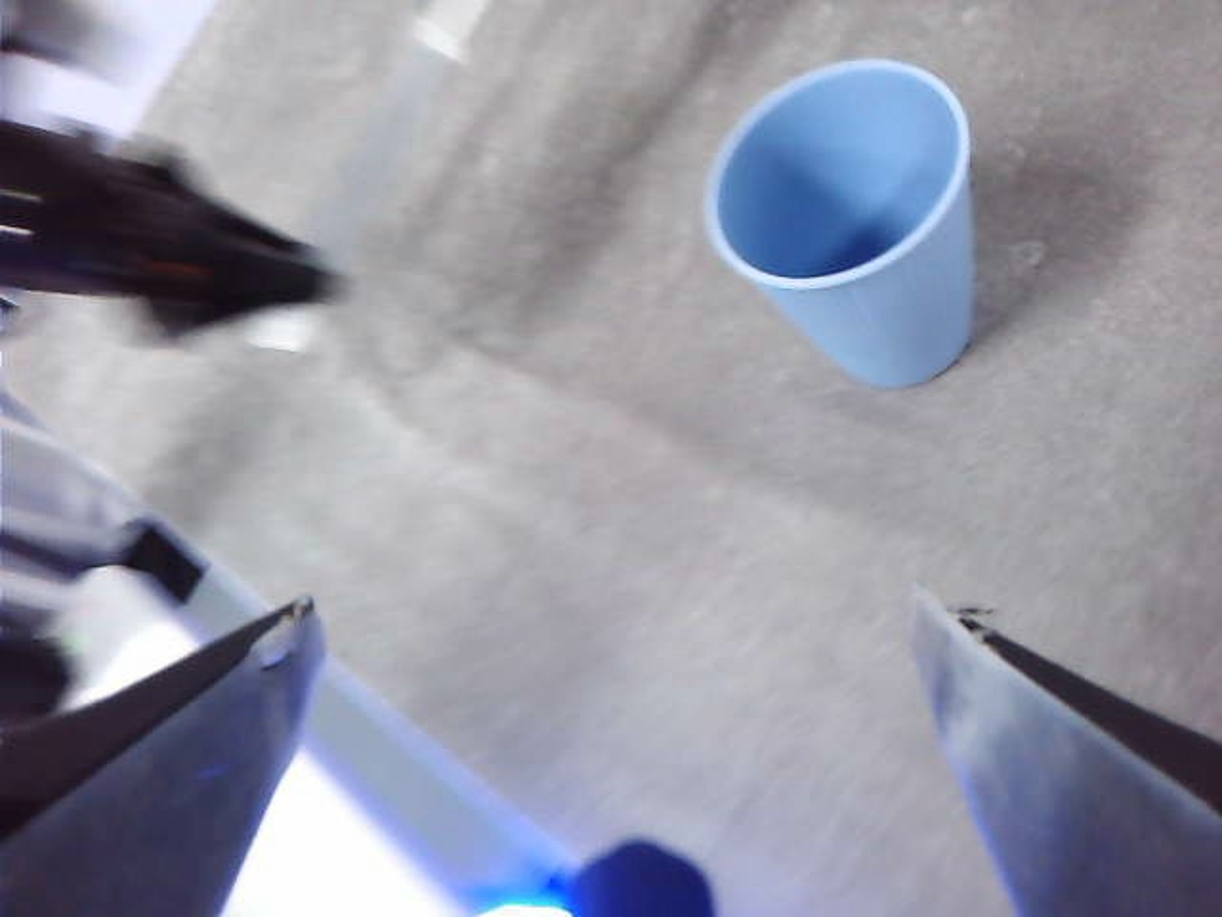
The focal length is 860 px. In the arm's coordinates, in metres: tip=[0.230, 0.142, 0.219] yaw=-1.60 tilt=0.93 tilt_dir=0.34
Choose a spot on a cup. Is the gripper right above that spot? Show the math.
Cup: pixel (837, 199)
Going straight down, the gripper lands at: (881, 781)
Offset right in the picture ~ 0.021 m (measured parallel to the ground, though from here the point appears left of the landing spot)
Offset up in the picture ~ 0.207 m
Picture right, in the arm's axes = (cos(yaw), sin(yaw)) = (cos(-1.60), sin(-1.60)) = (-0.029, -1.000)
Picture up, in the arm's axes = (-sin(yaw), cos(yaw)) = (1.000, -0.029)
Move = offset right * picture right + offset up * picture up = 0.021 * (-0.029, -1.000) + 0.207 * (1.000, -0.029) = (0.206, -0.027) m
New position = tip + move = (0.230, 0.142) + (0.206, -0.027) = (0.436, 0.115) m
Distance to move = sqrt(0.206**2 + (-0.027)**2) = 0.208 m
Lined up (within 0.02 m)? 0.208 >= 0.02, so no
